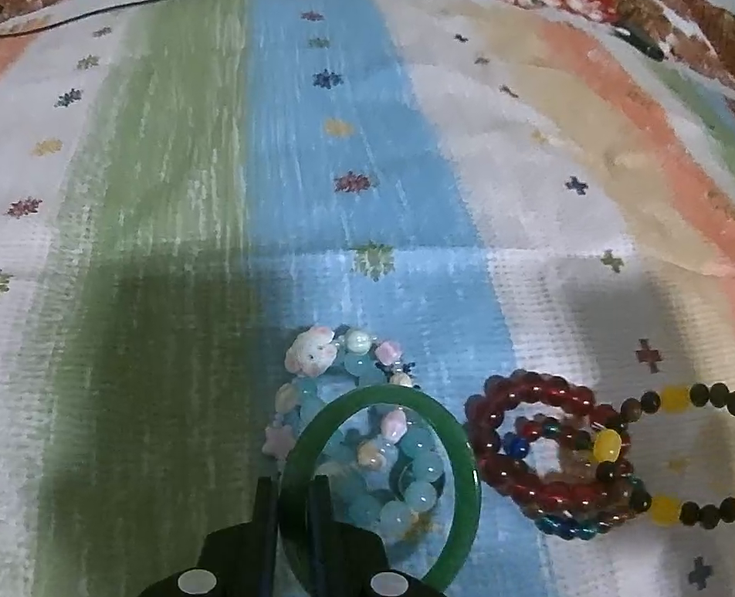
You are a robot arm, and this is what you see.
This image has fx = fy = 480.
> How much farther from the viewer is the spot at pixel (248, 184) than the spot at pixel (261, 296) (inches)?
1.5 inches
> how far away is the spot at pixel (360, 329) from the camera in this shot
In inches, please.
8.1 inches
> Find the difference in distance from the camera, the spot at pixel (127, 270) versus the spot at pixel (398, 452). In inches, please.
1.2 inches
